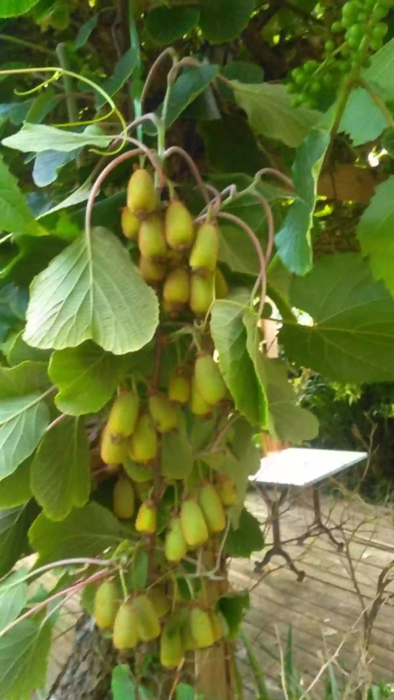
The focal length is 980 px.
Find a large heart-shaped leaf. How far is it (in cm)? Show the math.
Pixel: (91, 299)
Edge pixels: (28, 306), (153, 292)
Apparent size = √((153 − 28)² + (306 − 292)²) = 126 px
Actual size ≈ 12.1 cm
Depth = focal length × actual size ÷ apparent size = 980 × 12.1 ÷ 126 = 94.1 cm
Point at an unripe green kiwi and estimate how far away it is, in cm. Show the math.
Pixel: (143, 440)
Edge pixels: (142, 463), (146, 413)
Apparent size = √((146 − 142)² + (463 − 413)²) = 50 px
Actual size ≈ 5.1 cm
Depth = focal length × actual size ÷ apparent size = 980 × 5.1 ÷ 50 = 100.0 cm
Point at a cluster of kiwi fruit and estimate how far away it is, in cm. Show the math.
Pixel: (147, 430)
Edge pixels: (151, 175), (161, 661)
Apparent size = √((161 − 151)² + (661 − 175)²) = 486 px
Actual size ≈ 49.4 cm
Depth = focal length × actual size ÷ apparent size = 980 × 49.4 ÷ 486 = 99.6 cm
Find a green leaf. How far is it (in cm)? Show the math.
Pixel: (303, 204)
Edge pixels: (292, 271), (315, 129)
Apparent size = √((315 − 292)² + (271 − 129)²) = 144 px
Actual size ≈ 13.3 cm
Depth = focal length × actual size ÷ apparent size = 980 × 13.3 ÷ 144 = 90.5 cm
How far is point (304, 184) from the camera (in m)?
0.901
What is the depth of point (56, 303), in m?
0.939
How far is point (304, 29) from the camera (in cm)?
141.6
